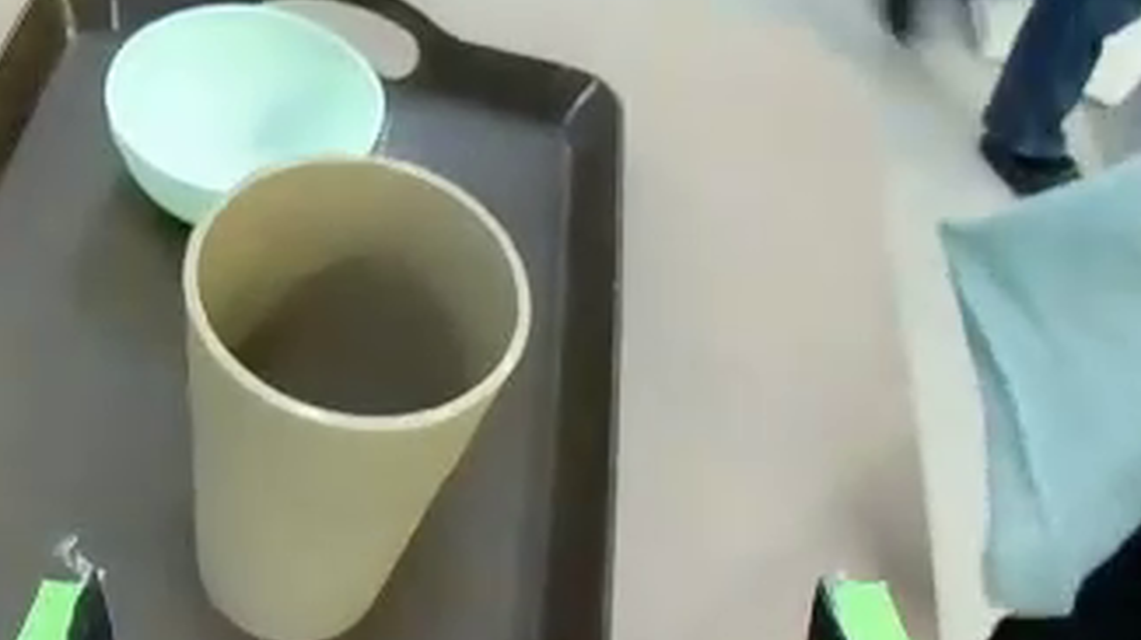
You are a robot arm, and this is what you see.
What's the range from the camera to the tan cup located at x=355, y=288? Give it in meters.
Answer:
About 0.37 m.
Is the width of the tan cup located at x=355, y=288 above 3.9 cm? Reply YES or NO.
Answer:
YES
